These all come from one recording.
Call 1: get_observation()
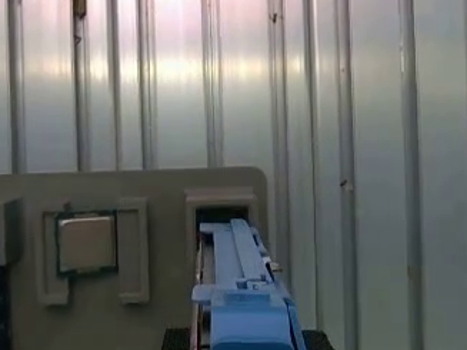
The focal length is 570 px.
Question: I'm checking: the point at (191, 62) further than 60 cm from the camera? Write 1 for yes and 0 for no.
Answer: 0

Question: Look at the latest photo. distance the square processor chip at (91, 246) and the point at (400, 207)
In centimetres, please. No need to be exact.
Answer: 19

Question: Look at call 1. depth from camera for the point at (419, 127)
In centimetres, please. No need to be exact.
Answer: 35

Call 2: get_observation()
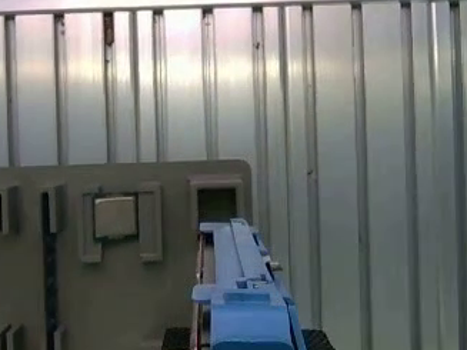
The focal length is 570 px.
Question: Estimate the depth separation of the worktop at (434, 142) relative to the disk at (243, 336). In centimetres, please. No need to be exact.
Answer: 34

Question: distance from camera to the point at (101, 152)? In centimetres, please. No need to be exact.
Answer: 45

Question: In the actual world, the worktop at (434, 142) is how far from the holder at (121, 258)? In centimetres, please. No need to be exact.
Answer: 27

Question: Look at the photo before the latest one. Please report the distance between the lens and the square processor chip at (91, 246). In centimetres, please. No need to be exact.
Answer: 33

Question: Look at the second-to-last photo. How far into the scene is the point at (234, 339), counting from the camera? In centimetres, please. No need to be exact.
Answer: 12

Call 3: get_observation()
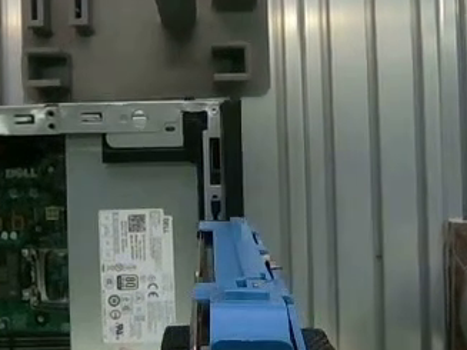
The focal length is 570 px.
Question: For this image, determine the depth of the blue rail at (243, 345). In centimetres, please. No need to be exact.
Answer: 13

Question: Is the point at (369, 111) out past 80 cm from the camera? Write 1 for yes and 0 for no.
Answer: 0

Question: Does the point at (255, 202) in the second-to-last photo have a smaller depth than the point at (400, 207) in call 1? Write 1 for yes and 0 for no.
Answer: 0

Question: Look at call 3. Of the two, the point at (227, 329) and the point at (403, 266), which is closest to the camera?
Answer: point at (227, 329)

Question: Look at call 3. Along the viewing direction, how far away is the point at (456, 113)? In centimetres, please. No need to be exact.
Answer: 50

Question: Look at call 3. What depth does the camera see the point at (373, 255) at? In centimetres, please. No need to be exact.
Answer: 50

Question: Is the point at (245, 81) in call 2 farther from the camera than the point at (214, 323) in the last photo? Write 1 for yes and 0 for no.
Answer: 1

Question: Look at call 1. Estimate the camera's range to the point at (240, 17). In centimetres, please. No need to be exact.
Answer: 34

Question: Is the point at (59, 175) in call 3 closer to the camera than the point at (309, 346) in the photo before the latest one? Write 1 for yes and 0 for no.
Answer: 0

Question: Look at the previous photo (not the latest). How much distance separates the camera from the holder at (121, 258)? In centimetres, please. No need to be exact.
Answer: 45

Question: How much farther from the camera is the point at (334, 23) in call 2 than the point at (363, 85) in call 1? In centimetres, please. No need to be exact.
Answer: 11

